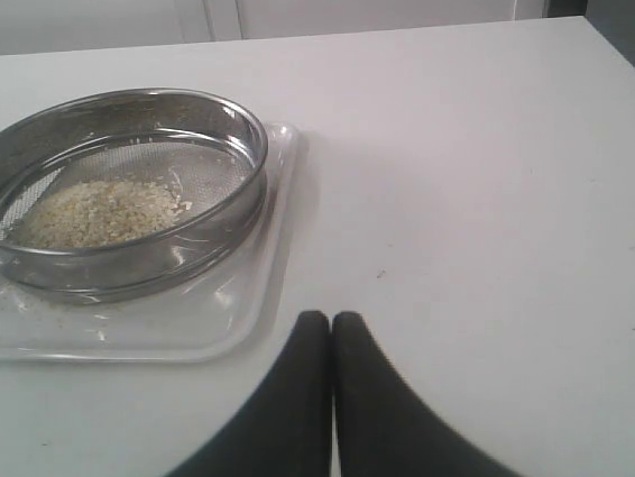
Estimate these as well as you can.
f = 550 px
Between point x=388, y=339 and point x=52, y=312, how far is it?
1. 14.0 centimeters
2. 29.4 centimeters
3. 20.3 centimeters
3.
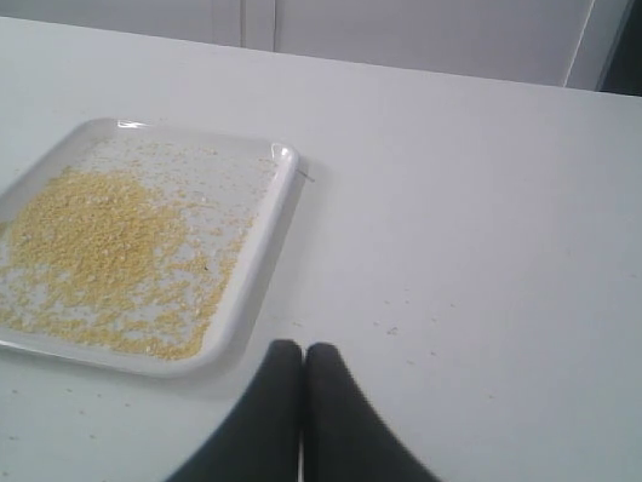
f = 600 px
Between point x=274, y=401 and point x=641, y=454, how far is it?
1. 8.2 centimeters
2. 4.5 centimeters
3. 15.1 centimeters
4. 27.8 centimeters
4.
